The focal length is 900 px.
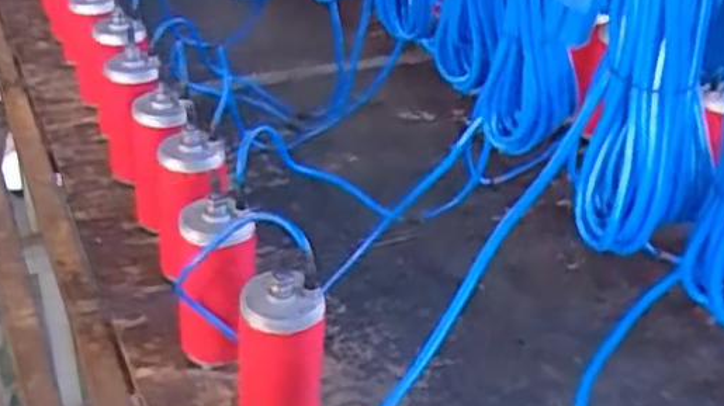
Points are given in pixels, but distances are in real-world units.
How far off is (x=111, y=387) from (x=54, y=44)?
2.561 ft

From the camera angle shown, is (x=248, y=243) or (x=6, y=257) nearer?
(x=248, y=243)

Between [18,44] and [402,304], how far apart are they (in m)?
0.947

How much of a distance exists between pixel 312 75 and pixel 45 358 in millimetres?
718

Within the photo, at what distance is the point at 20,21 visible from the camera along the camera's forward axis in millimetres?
1564

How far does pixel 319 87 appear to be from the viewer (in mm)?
1522

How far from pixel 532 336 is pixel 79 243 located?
1.795 feet

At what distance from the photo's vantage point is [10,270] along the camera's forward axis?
101.5cm

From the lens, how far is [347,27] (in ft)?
4.578

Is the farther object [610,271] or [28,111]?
[28,111]

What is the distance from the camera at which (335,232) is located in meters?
1.139

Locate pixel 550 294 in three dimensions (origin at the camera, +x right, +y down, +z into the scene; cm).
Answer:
(22.9, 11.3, 112.0)

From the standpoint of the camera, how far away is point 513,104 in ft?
2.323

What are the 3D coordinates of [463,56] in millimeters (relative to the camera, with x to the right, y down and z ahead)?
(91, -133, 841)

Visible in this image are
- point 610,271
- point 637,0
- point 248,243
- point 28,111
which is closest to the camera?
point 637,0

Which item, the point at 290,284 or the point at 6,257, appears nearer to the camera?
the point at 290,284

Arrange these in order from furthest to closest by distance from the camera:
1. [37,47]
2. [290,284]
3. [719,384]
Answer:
[37,47], [719,384], [290,284]

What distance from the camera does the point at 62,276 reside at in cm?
105.7

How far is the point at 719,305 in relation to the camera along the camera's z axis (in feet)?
1.850

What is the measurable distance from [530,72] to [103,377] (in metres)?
0.537

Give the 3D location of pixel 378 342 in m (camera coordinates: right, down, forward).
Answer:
(0.017, 0.154, 0.991)

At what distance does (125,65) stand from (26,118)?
0.874 ft

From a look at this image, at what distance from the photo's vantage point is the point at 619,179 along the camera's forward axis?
0.593 metres
